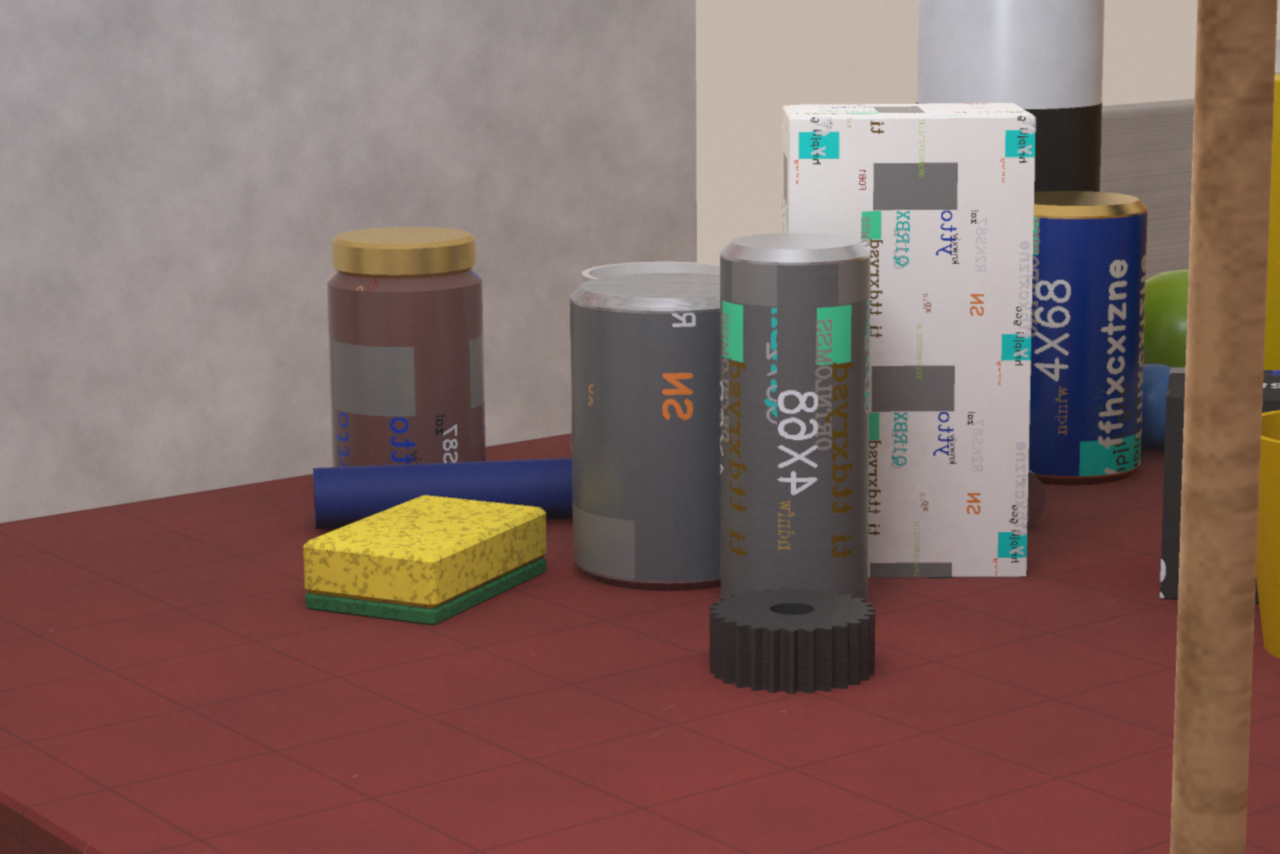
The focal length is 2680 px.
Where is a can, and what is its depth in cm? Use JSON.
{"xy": [647, 430], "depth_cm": 98.4}
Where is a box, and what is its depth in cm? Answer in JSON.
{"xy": [933, 317], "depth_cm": 99.4}
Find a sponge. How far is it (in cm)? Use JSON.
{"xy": [425, 559], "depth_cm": 95.0}
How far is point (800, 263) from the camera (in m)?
0.922
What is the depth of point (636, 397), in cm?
98.2
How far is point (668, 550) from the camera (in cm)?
99.2
